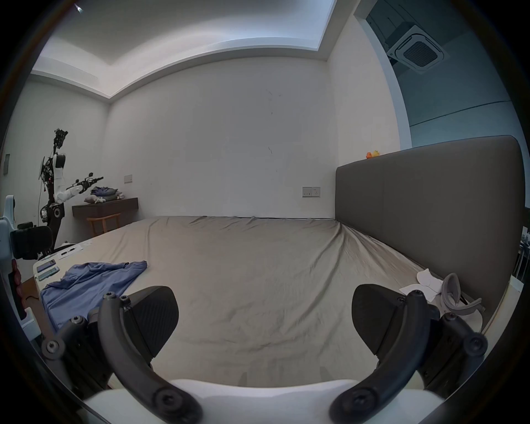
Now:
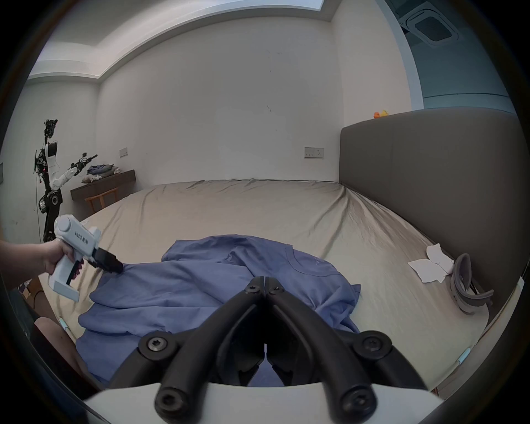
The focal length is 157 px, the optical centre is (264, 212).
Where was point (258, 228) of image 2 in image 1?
[264, 266]
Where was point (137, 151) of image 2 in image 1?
[142, 180]
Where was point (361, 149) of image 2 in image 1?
[355, 188]
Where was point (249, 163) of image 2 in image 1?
[251, 202]
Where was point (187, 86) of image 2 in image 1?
[194, 123]
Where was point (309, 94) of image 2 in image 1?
[307, 136]
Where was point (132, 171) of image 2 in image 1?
[136, 199]
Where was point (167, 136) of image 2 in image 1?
[173, 170]
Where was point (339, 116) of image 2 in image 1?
[335, 156]
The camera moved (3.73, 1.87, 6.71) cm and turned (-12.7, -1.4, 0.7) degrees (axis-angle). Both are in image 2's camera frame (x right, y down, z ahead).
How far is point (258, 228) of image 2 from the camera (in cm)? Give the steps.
Match in image 1: (264, 266)
Lens distortion: small
Without the rotation = (264, 266) rotated by (12.7, 1.4, -0.7) degrees = (268, 229)
Shift in x = 268 − 258 = 10 px
Pixels from centre = 268 − 264 = 4 px
Depth = (focal length × move right − pixels from centre × move ahead) ÷ shift = (157 × 3.73 − 4 × 6.71) ÷ 10 = (585.61 − 26.84) ÷ 10 = 558.77 ÷ 10 = 55.9 cm
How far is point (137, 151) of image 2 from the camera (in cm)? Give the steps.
Match in image 1: (142, 180)
Lens distortion: too large to triangulate
Estimated depth ≈ 133.2 cm
